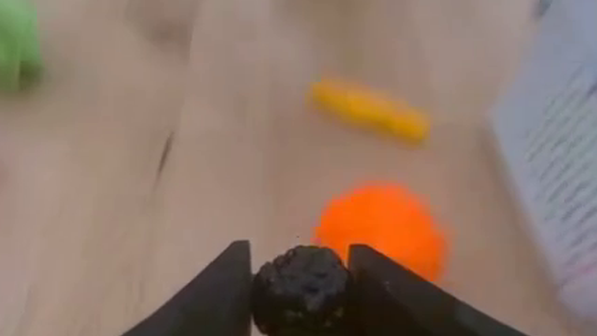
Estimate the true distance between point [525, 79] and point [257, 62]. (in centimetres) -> Approximately 13.8cm.
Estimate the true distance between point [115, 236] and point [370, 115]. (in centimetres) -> Approximately 14.2cm.
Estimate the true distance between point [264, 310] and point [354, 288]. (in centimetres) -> Approximately 2.0cm.
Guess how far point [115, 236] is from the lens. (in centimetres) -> Point [115, 236] sits about 18.3cm away.
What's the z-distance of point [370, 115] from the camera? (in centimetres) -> Looks like 24.2cm.
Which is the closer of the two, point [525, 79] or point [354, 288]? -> Point [354, 288], it seems.
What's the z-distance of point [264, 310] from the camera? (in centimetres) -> Around 9.1cm.
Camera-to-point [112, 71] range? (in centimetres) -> About 23.8cm.
